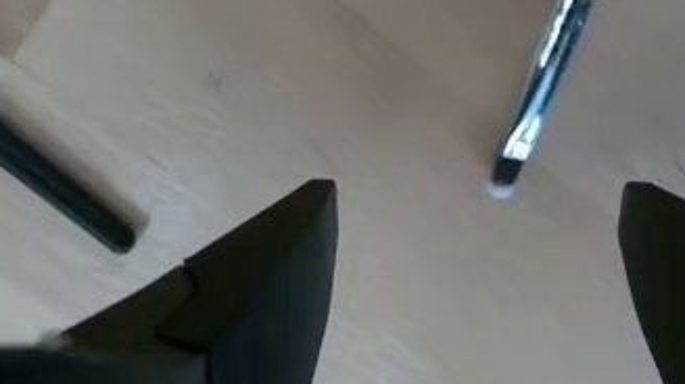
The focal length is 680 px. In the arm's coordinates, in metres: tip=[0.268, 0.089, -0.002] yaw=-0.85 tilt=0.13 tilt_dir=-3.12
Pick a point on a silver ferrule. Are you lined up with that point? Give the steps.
Silver ferrule: at (573, 7)
Going straight down, the gripper lands at: (488, 168)
Error right in the image ~ 0.012 m
Error up in the image ~ 0.031 m
Image right, in the arm's axes = (cos(yaw), sin(yaw)) = (cos(-0.85), sin(-0.85)) = (0.660, -0.751)
Image up, in the arm's axes = (-sin(yaw), cos(yaw)) = (0.751, 0.660)
Move = error right * image right + error up * image up = 0.012 * (0.660, -0.751) + 0.031 * (0.751, 0.660) = (0.031, 0.011) m
New position = tip + move = (0.268, 0.089) + (0.031, 0.011) = (0.299, 0.100) m
Length of the move = sqrt(0.031**2 + 0.011**2) = 0.033 m
Lined up (within 0.02 m)? 0.033 >= 0.02, so no
